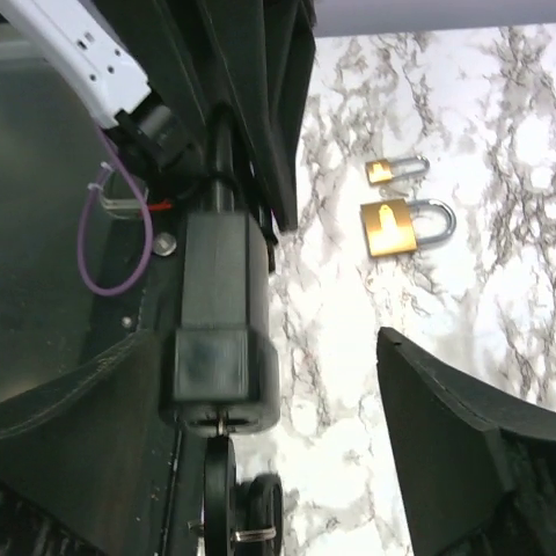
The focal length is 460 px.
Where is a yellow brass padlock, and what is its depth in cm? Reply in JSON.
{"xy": [388, 220], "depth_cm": 50.7}
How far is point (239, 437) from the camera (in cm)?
45.2
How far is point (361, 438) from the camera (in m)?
0.437
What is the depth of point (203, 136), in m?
0.142
